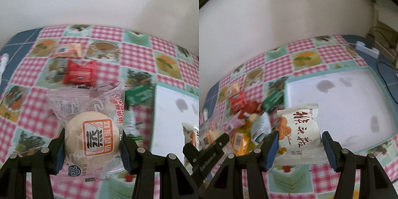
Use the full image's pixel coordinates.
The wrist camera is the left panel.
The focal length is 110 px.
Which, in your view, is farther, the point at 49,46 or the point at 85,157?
the point at 49,46

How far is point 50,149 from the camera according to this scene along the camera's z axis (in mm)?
74

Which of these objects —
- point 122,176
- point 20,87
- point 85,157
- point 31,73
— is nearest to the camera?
point 85,157

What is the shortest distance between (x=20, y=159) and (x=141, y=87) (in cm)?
27.0

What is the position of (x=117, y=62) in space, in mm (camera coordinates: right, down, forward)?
(57, -117, 329)

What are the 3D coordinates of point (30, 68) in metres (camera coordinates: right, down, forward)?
(-0.240, -0.111, 0.320)

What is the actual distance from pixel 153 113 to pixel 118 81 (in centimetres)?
12.7

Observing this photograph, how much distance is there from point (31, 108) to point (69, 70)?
143 mm

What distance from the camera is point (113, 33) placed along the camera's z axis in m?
0.381

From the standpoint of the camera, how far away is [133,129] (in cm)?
19.3

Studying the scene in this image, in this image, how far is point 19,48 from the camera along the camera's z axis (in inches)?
15.16

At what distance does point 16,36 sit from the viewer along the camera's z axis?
1.500 feet

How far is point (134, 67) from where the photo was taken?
321mm

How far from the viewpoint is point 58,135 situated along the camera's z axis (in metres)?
0.229

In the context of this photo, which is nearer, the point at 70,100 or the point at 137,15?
the point at 70,100

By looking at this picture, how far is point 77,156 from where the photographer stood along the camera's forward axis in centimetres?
8.0

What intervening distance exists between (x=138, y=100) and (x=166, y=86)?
4.27 inches

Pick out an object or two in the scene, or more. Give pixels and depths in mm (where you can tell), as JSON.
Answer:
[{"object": "white packet", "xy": [192, 135]}, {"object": "orange packet", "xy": [69, 50], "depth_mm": 310}, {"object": "red packet", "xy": [80, 74], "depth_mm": 265}, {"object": "orange label", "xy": [92, 137], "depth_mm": 82}, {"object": "green packet", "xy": [139, 92], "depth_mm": 254}]
